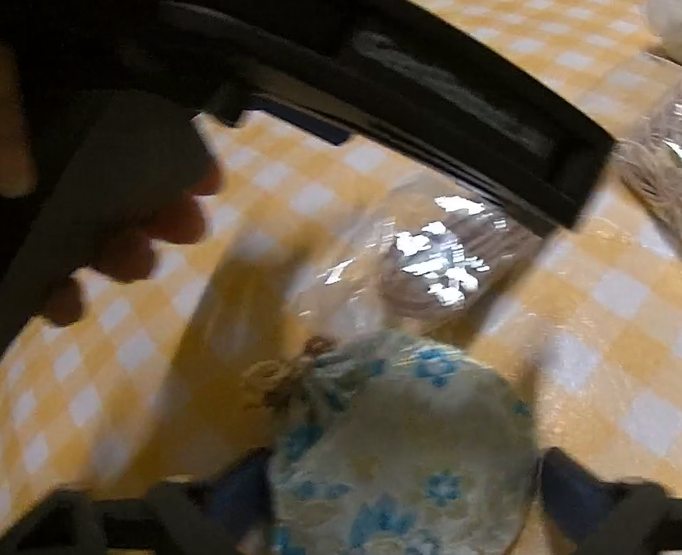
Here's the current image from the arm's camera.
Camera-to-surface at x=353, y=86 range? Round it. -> roughly 7 cm
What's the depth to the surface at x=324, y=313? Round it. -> roughly 22 cm
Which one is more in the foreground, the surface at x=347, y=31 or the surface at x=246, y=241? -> the surface at x=347, y=31
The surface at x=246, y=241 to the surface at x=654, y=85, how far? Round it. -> roughly 27 cm
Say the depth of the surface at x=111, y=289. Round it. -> roughly 28 cm
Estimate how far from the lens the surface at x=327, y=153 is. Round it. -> roughly 30 cm
